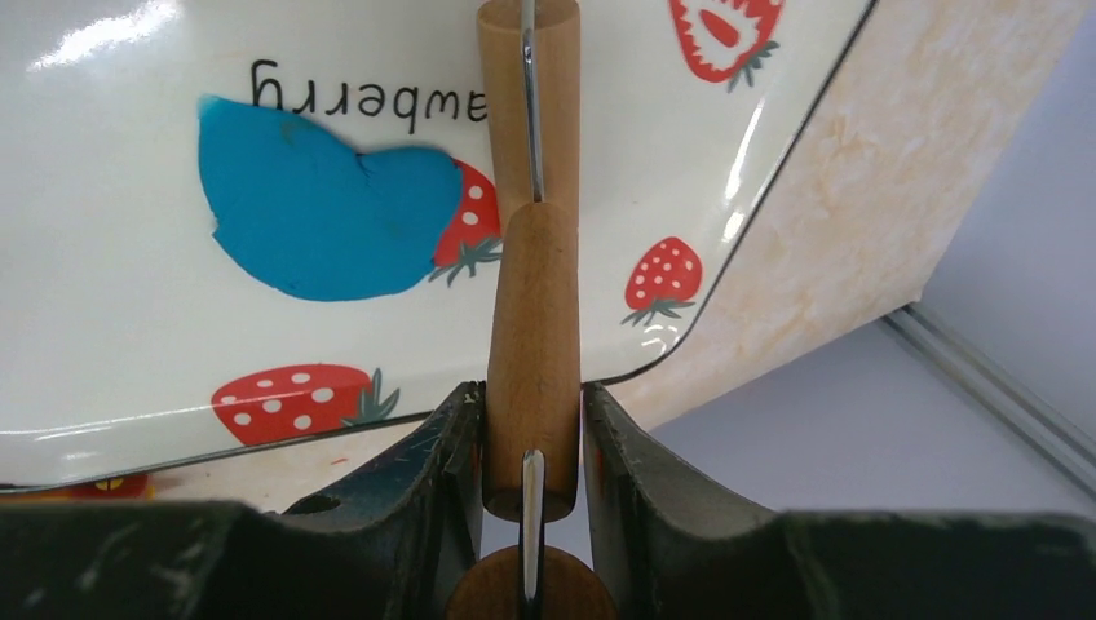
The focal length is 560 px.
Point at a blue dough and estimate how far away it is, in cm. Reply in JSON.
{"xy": [332, 213], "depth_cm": 20.4}
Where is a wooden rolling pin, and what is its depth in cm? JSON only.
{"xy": [534, 386], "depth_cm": 12.8}
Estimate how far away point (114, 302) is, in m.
0.193
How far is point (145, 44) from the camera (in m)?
0.149
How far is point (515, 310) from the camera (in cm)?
14.4
